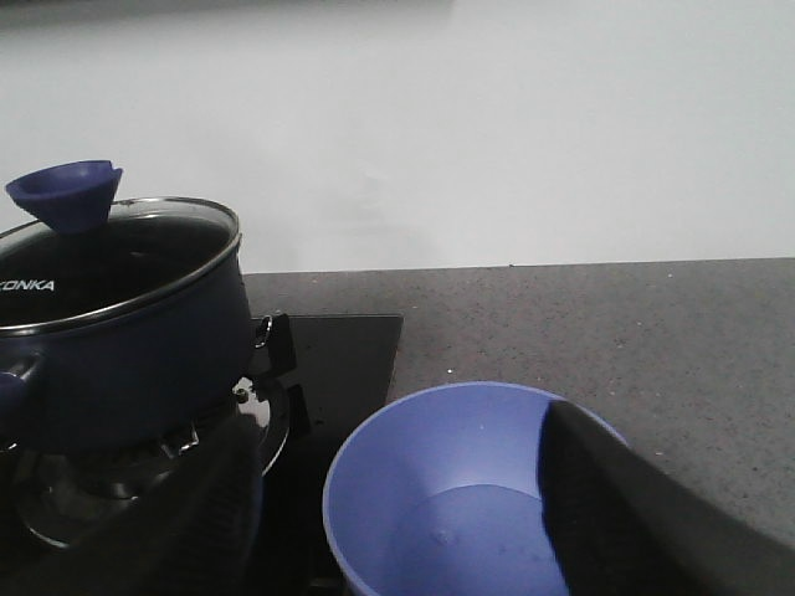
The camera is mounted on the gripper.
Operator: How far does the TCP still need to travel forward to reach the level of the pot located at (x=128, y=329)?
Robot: 18.0 centimetres
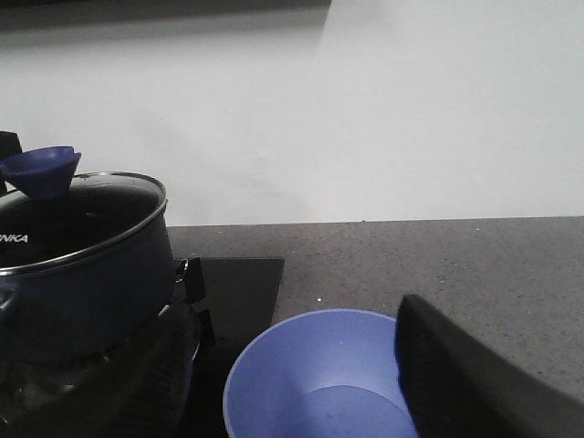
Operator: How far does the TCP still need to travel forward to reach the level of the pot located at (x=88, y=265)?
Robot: 17.4 centimetres
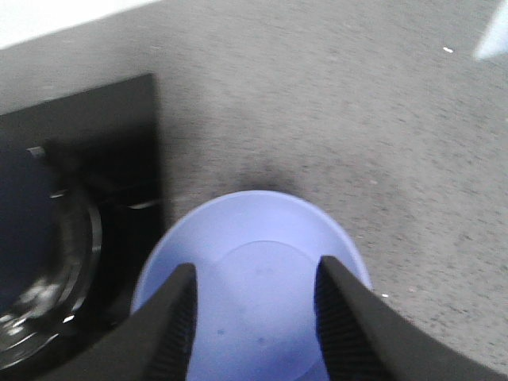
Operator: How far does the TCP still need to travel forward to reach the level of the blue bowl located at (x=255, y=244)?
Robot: 18.1 centimetres
